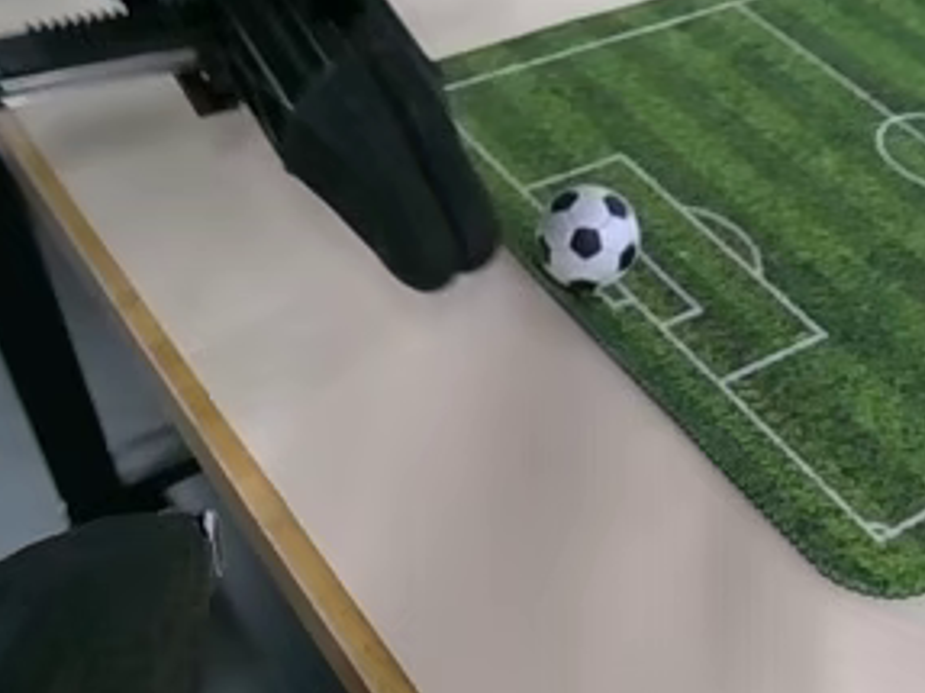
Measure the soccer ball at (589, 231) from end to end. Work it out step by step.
Real span ≈ 2.3 cm
Edge pixels: (589, 185), (589, 288)
Apparent span = 288 - 185 = 103 px
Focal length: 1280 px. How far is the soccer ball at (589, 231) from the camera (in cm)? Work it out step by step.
Depth = focal length * real span / apparent span = 1280 * 2.3 / 103 = 28.6 cm
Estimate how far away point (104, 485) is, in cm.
99.8
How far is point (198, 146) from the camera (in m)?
0.324
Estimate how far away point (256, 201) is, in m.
0.310
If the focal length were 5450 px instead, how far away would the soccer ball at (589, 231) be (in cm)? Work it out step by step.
Depth = focal length * real span / apparent span = 5450 * 2.3 / 103 = 121.7 cm
